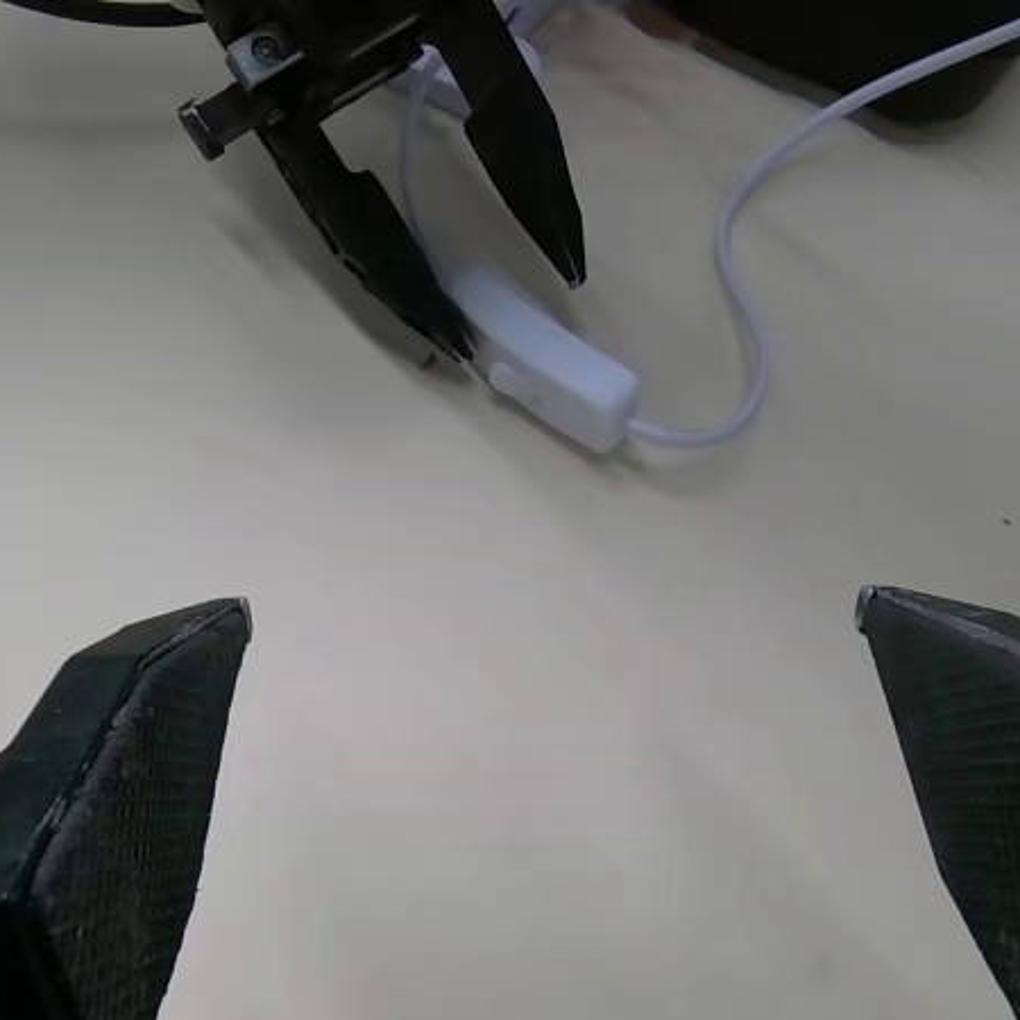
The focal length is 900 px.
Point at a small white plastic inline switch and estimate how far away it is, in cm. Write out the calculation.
Position in the image: (547, 368)
Edge pixels: (451, 298), (625, 425)
Span in the image = √((625 − 451)² + (425 − 298)²) = 215 px
True span ≈ 5.7 cm
Distance = focal length × true span ÷ span in the image = 900 × 5.7 ÷ 215 = 23.9 cm
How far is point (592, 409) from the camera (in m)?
0.225
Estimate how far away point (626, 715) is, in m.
0.204
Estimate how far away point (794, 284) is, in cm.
28.4
